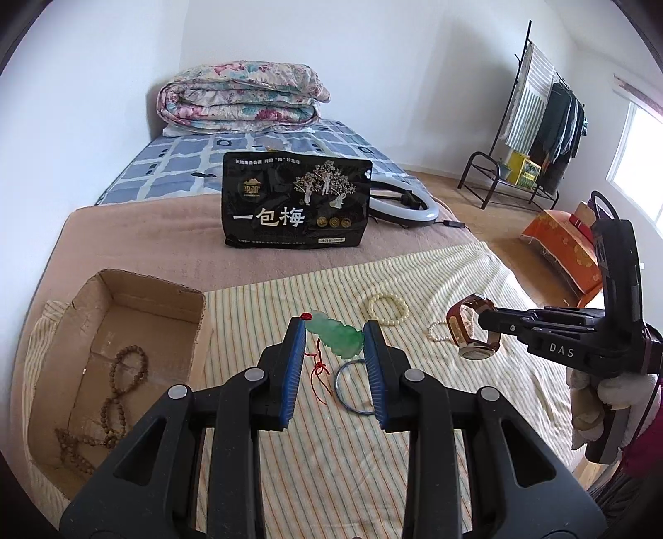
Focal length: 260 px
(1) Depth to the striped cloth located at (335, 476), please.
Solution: 0.181m
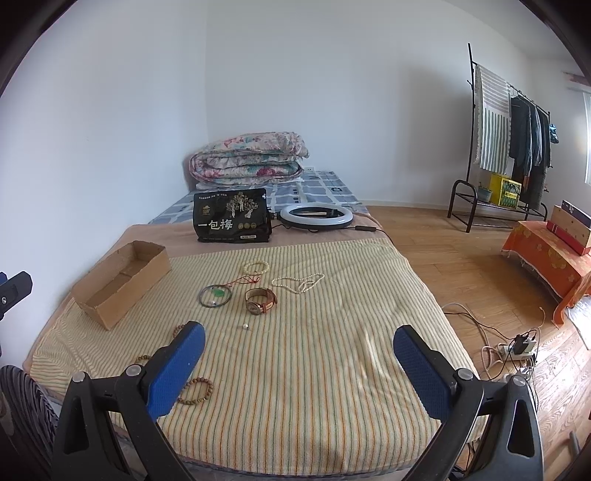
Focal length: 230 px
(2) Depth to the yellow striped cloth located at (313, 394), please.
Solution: 0.268m
